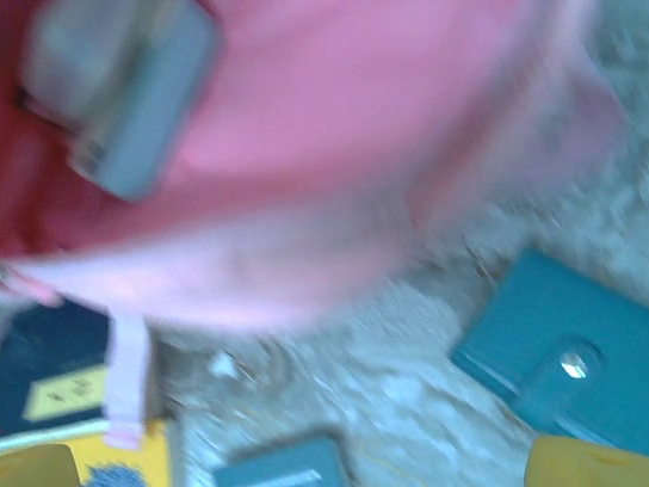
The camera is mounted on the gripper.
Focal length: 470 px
Question: Moving straight from the camera at a steady speed, which of the dark blue book near (44, 394) or the teal wallet near (579, 358) would be reached sooner?
(A) the teal wallet
(B) the dark blue book
Answer: A

Question: From the camera's view, does putting your hand on the right side of the teal wallet near (579, 358) and pushing move the teal wallet near (579, 358) toward the dark blue book near (44, 394)?
(A) yes
(B) no
Answer: A

Question: Scanning the gripper left-to-right across the camera view, does it line up with the teal wallet near (579, 358) after or before crossing where it is now?
(A) before
(B) after
Answer: B

Question: Would the dark blue book near (44, 394) need a longer hook than the teal wallet near (579, 358) to pull it in to the camera?
(A) no
(B) yes
Answer: B

